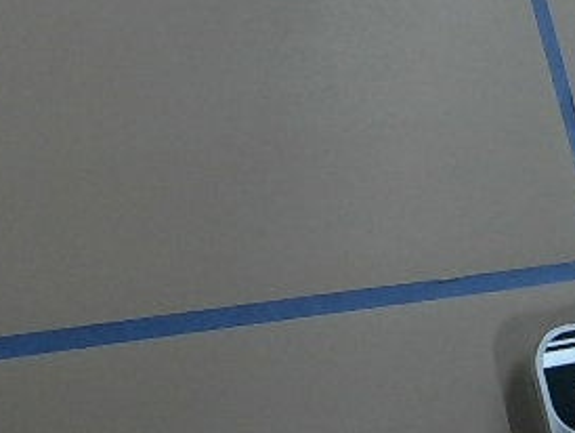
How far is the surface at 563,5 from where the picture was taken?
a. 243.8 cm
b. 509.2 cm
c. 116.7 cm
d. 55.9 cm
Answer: d. 55.9 cm
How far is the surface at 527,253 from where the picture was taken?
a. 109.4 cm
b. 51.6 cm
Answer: b. 51.6 cm
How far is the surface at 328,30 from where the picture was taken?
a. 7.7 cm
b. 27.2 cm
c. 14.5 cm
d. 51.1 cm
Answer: d. 51.1 cm
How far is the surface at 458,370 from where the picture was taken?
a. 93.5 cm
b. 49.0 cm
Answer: b. 49.0 cm
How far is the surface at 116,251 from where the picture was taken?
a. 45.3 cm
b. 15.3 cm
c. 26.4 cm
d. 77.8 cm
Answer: a. 45.3 cm
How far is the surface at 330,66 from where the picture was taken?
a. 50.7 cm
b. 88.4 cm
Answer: a. 50.7 cm
